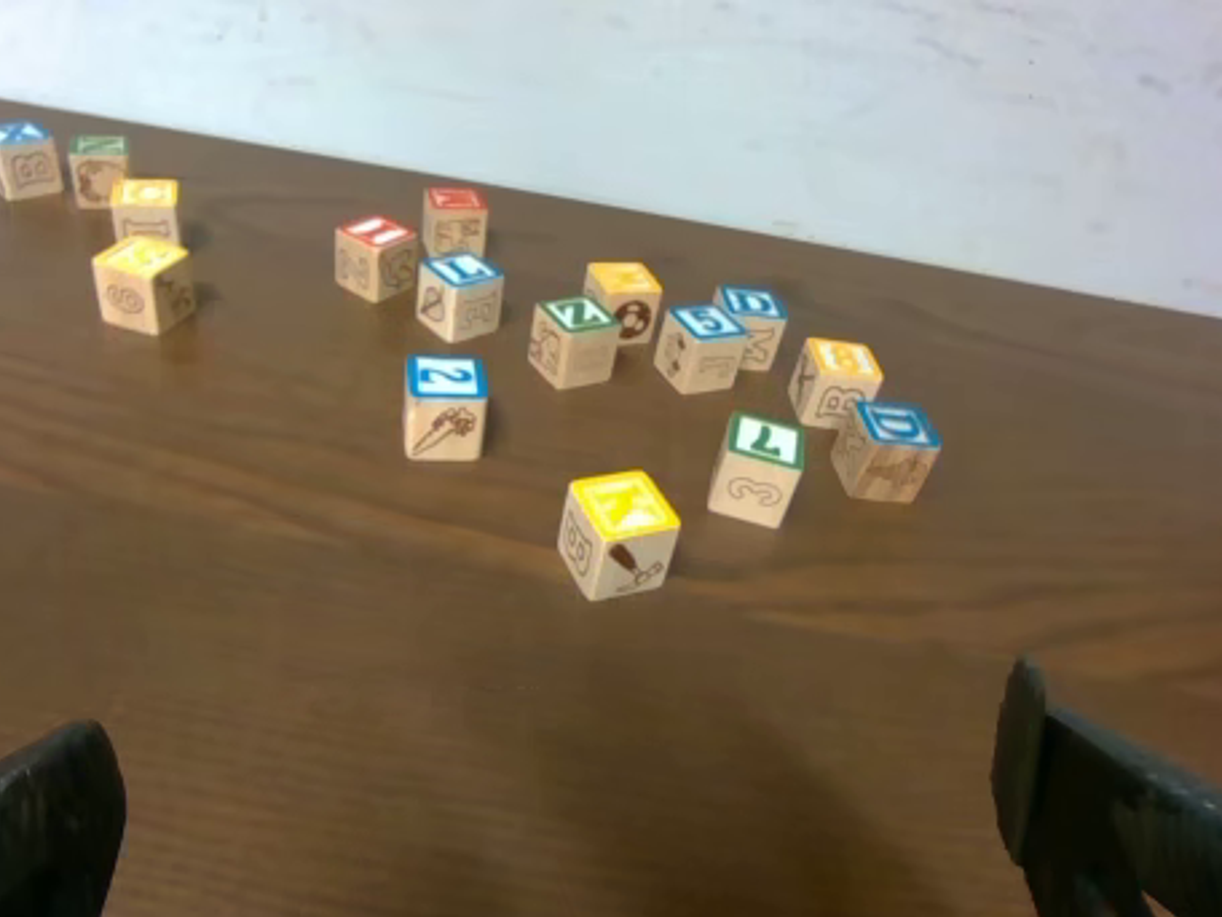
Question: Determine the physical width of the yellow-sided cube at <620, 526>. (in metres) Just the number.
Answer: 0.045

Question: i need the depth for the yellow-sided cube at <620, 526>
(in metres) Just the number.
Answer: 0.290

